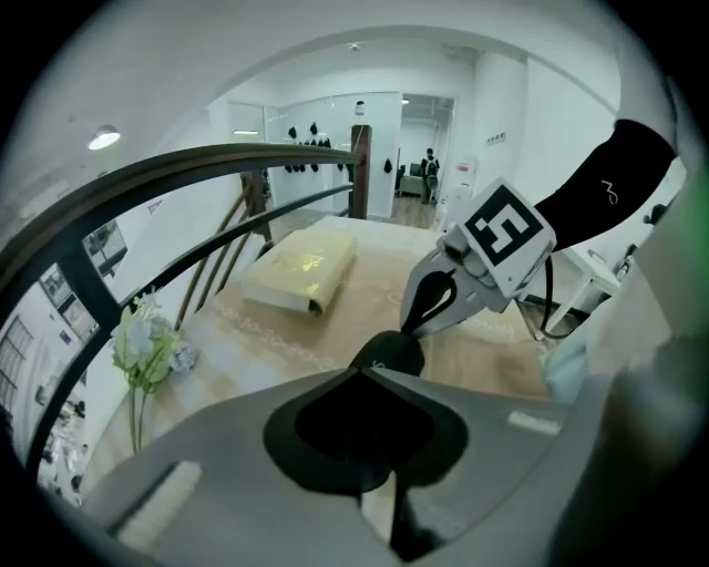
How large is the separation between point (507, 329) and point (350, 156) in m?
1.197

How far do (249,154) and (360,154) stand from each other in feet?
3.719

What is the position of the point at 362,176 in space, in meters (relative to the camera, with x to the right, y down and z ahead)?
(0.054, -0.909, 1.237)

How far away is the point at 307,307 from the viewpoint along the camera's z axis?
235 mm

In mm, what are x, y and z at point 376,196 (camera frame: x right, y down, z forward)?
(393, -1784, 3072)

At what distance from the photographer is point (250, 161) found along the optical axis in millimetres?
354

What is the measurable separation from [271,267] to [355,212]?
3.975 feet

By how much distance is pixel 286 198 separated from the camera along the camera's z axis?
11.295 ft

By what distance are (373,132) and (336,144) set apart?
75.4 cm

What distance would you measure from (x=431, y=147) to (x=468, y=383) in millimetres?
5338

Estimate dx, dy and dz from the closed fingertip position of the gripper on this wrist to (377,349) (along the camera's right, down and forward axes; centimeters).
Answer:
(1.2, 0.8, 4.6)

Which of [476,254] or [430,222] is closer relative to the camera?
[476,254]

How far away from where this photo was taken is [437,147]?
3.250m

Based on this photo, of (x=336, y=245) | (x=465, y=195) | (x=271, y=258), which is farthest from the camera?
(x=465, y=195)

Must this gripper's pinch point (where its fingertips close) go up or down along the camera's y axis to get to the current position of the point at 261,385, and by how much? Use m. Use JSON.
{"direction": "down", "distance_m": 0.064}

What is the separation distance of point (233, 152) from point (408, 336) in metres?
0.545

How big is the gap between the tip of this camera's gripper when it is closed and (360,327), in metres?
0.127

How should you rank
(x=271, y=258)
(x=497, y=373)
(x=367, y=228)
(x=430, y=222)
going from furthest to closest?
(x=430, y=222) → (x=367, y=228) → (x=271, y=258) → (x=497, y=373)

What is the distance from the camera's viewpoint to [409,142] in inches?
138.75

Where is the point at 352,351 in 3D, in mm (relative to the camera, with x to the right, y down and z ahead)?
(-4, 84, 206)

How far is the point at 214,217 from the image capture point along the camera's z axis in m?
1.495

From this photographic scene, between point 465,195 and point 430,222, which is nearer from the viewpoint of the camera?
point 465,195

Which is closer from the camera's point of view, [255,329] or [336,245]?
[255,329]

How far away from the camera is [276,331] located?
224 millimetres

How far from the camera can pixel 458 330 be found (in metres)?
0.231

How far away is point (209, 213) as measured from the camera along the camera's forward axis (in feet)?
4.693

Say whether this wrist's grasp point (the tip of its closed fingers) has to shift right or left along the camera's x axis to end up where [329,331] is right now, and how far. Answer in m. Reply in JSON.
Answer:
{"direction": "left", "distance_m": 0.046}
